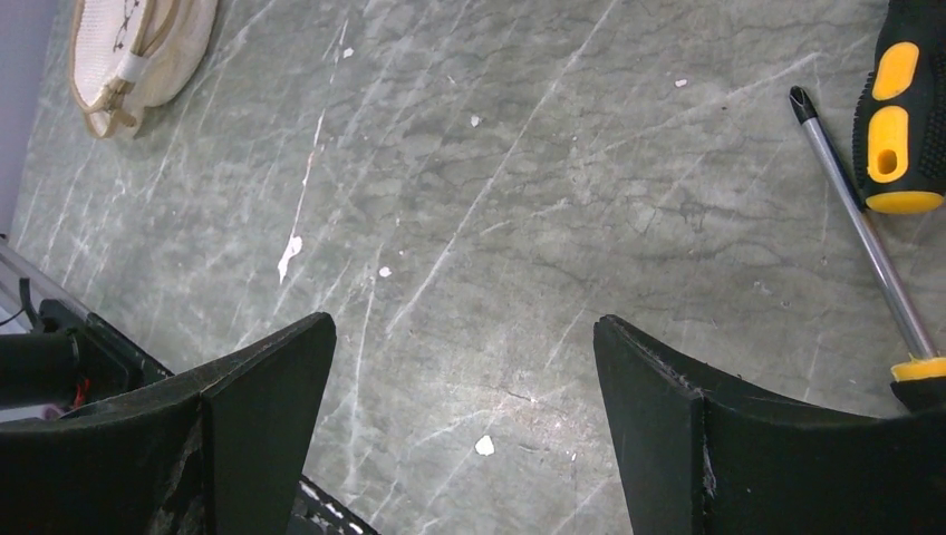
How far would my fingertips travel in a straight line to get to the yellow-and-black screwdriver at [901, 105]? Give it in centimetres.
14.6 cm

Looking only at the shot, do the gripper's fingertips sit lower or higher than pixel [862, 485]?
higher

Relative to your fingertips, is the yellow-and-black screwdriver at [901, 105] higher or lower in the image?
higher

